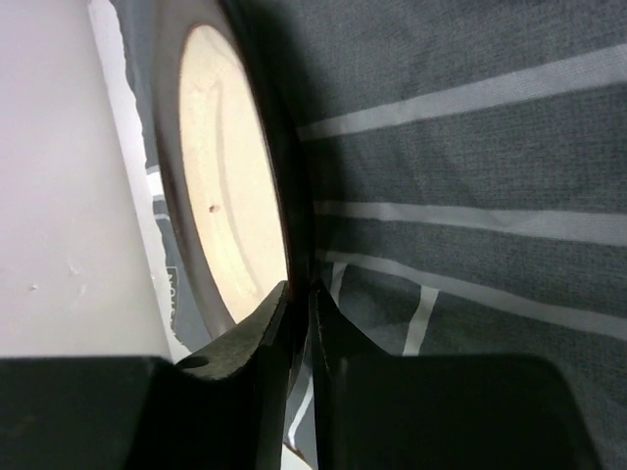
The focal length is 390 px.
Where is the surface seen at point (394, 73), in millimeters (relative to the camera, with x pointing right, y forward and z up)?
(22, 109, 47)

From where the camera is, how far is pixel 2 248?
0.60m

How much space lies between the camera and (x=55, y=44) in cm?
60.1

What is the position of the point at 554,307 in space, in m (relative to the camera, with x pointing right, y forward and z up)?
(0.054, 0.087, -0.016)

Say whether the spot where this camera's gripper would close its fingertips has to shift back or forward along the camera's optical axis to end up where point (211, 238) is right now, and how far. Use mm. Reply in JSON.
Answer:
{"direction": "forward", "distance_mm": 120}

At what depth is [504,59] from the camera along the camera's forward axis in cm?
8.2

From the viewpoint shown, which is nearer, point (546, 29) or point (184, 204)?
point (546, 29)

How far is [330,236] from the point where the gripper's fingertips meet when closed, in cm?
2.5

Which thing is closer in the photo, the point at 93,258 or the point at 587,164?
the point at 587,164

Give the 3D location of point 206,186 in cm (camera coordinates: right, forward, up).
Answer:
(-7.2, 25.7, 3.4)

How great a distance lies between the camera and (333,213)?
153mm

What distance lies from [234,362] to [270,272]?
13.4cm

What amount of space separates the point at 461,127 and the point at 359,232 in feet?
0.19

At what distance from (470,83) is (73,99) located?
71.0 cm

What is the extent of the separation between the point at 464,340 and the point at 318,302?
0.04 m

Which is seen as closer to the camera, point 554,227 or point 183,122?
point 554,227

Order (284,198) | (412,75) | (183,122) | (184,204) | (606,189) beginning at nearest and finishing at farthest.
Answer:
(606,189) < (412,75) < (284,198) < (183,122) < (184,204)

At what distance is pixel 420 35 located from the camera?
0.10m

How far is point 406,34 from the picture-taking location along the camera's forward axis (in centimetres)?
10.2

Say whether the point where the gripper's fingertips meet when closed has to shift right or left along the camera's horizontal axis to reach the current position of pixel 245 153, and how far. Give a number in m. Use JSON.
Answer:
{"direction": "left", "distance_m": 0.031}

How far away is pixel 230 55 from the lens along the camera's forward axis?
0.18 meters

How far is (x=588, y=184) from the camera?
0.244 ft

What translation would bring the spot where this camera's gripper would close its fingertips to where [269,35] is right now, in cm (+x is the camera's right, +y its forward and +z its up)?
(-1.3, 0.5, 10.0)

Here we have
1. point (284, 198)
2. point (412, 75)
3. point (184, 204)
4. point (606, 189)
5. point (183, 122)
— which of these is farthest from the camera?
point (184, 204)

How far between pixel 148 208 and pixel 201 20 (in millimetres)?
443

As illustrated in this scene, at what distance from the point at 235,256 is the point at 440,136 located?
17.4cm

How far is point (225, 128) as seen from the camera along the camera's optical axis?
211 mm
